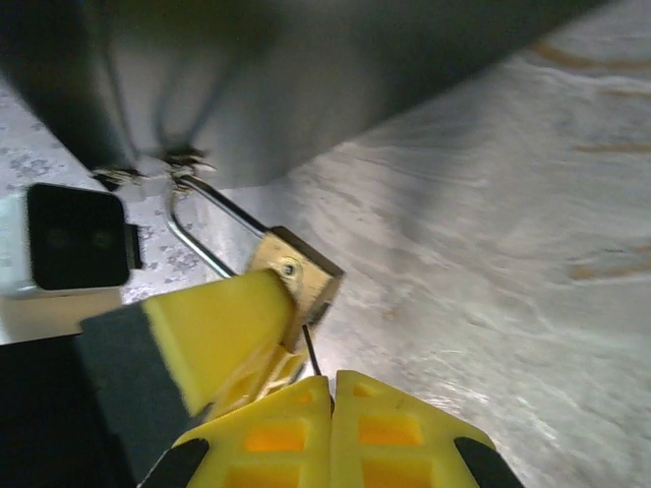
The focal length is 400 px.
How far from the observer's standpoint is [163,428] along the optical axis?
9.0cm

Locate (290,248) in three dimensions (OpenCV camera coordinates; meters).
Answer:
(-0.010, 0.001, 0.104)

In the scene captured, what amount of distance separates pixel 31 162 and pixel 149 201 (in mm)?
165

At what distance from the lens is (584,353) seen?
7.3cm

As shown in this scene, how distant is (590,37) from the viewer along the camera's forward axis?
0.210 ft

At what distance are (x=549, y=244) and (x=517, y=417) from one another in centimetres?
4.2

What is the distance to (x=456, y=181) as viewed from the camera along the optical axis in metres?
0.10

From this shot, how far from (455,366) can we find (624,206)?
0.06 m

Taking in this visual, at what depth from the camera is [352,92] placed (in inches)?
3.81

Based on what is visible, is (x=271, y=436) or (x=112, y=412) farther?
(x=112, y=412)

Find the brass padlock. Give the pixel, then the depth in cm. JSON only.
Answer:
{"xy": [301, 273], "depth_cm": 10.4}

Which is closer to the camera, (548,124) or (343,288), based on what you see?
(548,124)

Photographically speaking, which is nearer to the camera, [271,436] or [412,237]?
[271,436]

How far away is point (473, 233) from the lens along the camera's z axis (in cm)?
9.4

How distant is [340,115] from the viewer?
0.376ft

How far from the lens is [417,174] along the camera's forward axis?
11.0 cm

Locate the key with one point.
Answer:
(311, 361)

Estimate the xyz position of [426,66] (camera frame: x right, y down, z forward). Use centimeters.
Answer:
(2.1, -3.8, 8.4)

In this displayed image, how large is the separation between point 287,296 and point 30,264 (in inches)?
3.41
